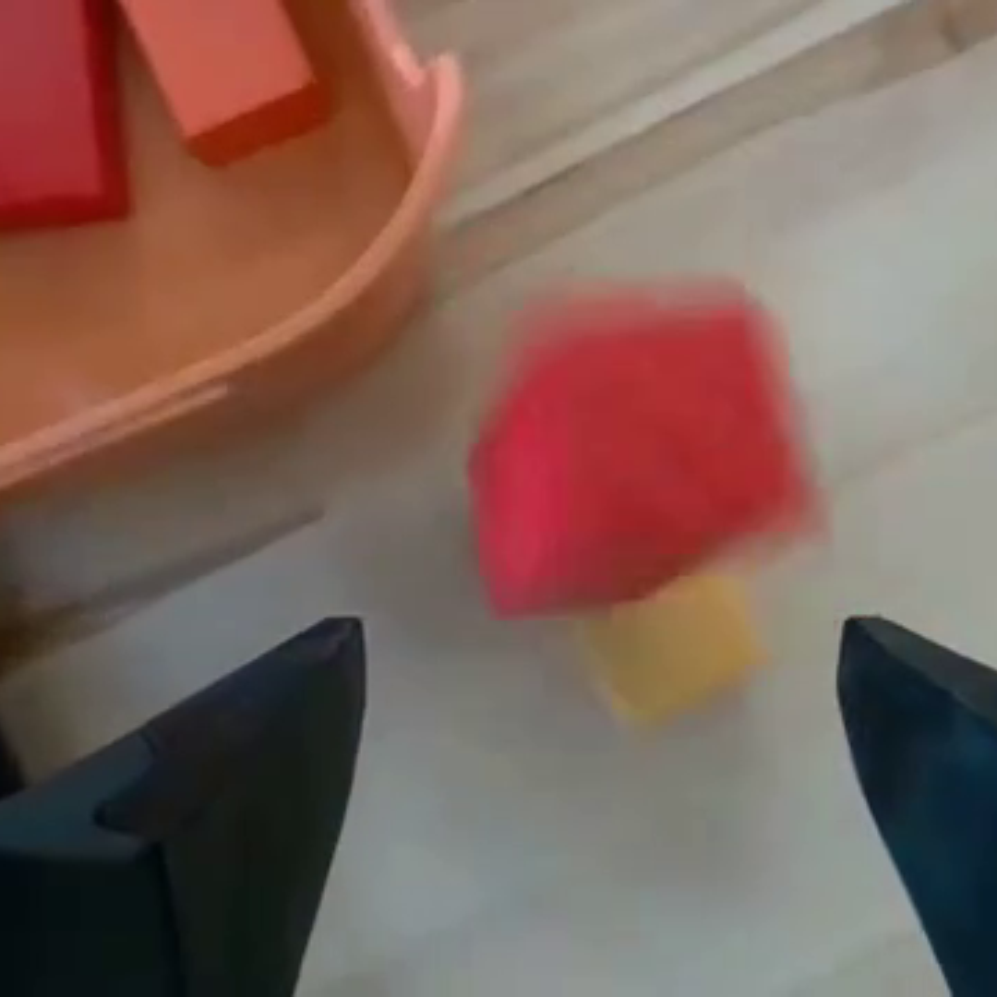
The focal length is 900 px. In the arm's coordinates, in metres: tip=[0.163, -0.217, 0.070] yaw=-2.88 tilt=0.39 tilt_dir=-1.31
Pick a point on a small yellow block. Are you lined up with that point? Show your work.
Small yellow block: pixel (668, 652)
Spot straight below the gripper: (578, 609)
Gap right in the image ≈ 0.018 m
Gap up in the image ≈ -0.008 m
Image right, in the arm's axes = (cos(yaw), sin(yaw)) = (cos(-2.88), sin(-2.88)) = (-0.966, -0.259)
Image up, in the arm's axes = (-sin(yaw), cos(yaw)) = (0.259, -0.966)
Move = gap right × image right + gap up × image up = 0.018 × (-0.966, -0.259) + (-0.008) × (0.259, -0.966) = (-0.019, 0.003) m
New position = tip + move = (0.163, -0.217) + (-0.019, 0.003) = (0.144, -0.214) m
Distance to move = √((-0.019)² + 0.003²) = 0.019 m
Lined up (within 0.02 m)? 0.019 < 0.02, so yes
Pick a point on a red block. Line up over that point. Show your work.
Red block: pixel (638, 441)
Spot straight below the gripper: (578, 609)
Gap right in the image ≈ 0.002 m
Gap up in the image ≈ 0.026 m
Image right, in the arm's axes = (cos(yaw), sin(yaw)) = (cos(-2.88), sin(-2.88)) = (-0.966, -0.259)
Image up, in the arm's axes = (-sin(yaw), cos(yaw)) = (0.259, -0.966)
Move = gap right × image right + gap up × image up = 0.002 × (-0.966, -0.259) + 0.026 × (0.259, -0.966) = (0.005, -0.026) m
New position = tip + move = (0.163, -0.217) + (0.005, -0.026) = (0.168, -0.243) m
Distance to move = √(0.005² + (-0.026)²) = 0.026 m
Lined up already (within 0.02 m)? 0.026 ≥ 0.02, so no
